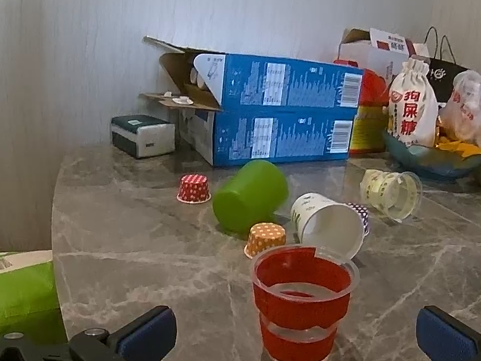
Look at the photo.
Question: Sorting the red cup at x=302, y=285 and the green cup at x=252, y=195 by pixel row counted from the top, largest first, which ends up first in the list: the red cup at x=302, y=285 or the green cup at x=252, y=195?
Answer: the red cup

Question: Would a gripper starting at the left edge of the image have more or less risk of hitting the blue bowl at x=432, y=164 than one at the right edge?
Answer: less

Question: Starting a slow upward pan at the bottom of the picture, which would a viewer see before the other: the white pouch at x=413, y=100 or the green cup at x=252, y=195?
Answer: the green cup

Question: With a barrier placed midway between the white pouch at x=413, y=100 and the red cup at x=302, y=285, which side of it in the image, left or right, would the arm reach to grab the red cup at x=302, y=285?
Answer: left

Question: When painting this scene from back to front, would the green cup at x=252, y=195 be painted after the white pouch at x=413, y=100?
Answer: yes

Question: Flicking between left and right images of a stereo camera here, which would appear to jump less: the green cup at x=252, y=195 or the white pouch at x=413, y=100?
Answer: the white pouch

